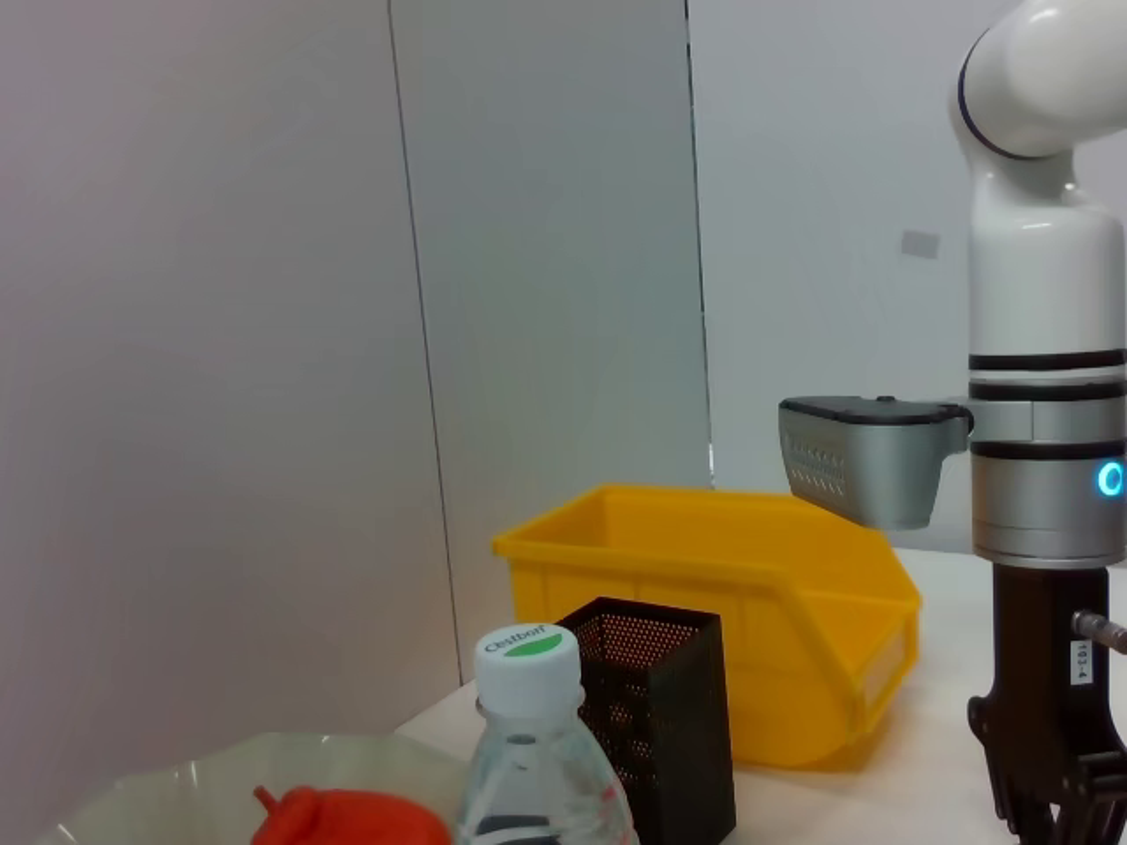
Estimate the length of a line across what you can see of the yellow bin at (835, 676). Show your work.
Actual span ≈ 23.4 cm
Edges: (580, 500), (890, 699)
Span in the image = √((890 - 580)² + (699 - 500)²) = 368 px
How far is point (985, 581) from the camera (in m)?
0.840
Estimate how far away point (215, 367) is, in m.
0.553
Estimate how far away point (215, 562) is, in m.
0.558
